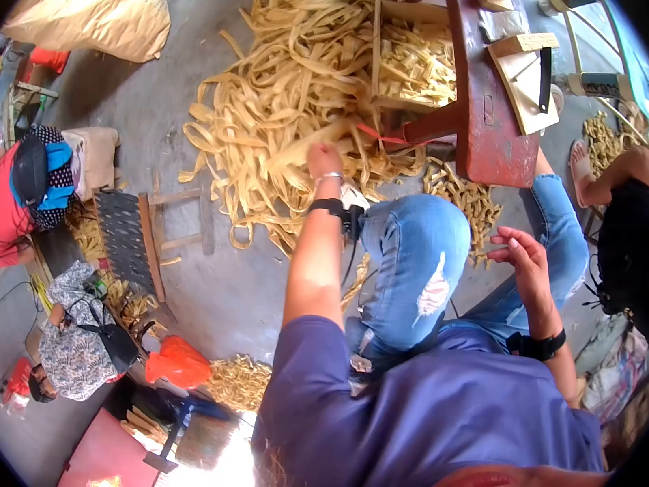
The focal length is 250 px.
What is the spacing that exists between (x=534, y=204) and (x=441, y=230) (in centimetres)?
36.8

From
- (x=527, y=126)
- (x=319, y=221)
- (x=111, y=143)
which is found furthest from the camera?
(x=111, y=143)

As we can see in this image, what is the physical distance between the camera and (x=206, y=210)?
2.566 ft

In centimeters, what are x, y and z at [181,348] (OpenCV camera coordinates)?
(-79.9, 60.0, 114.6)

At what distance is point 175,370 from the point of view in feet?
3.433

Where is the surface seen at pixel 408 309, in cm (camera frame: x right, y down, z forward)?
(11.1, 8.7, 30.5)

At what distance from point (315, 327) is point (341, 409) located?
108 mm

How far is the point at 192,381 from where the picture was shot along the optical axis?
107.8cm

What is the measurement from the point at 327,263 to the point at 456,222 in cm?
18.9

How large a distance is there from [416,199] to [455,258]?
0.276ft

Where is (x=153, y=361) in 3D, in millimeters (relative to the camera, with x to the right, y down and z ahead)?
(-936, 662, 1023)

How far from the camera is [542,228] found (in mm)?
369

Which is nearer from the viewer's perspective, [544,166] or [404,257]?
[404,257]

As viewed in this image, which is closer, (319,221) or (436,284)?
(436,284)

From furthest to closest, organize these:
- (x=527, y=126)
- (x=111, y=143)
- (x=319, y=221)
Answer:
(x=111, y=143) → (x=319, y=221) → (x=527, y=126)

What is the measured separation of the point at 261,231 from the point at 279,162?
28.5 centimetres

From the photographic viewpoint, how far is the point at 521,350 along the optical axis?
0.280m

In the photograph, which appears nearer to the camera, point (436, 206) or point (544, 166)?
point (436, 206)

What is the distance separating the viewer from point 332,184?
1.448 feet

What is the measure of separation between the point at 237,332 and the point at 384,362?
921 millimetres

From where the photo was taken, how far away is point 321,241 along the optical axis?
37.1 cm

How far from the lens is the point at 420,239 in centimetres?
26.2

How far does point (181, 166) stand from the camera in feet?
2.420
